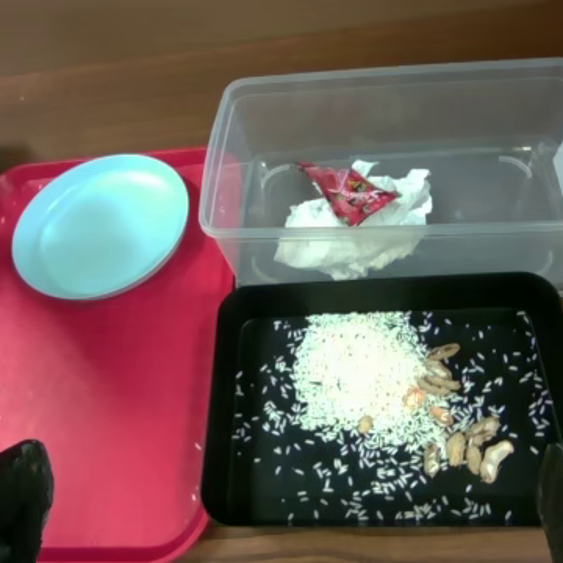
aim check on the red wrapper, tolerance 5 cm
No.
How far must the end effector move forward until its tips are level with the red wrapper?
36.6 cm.
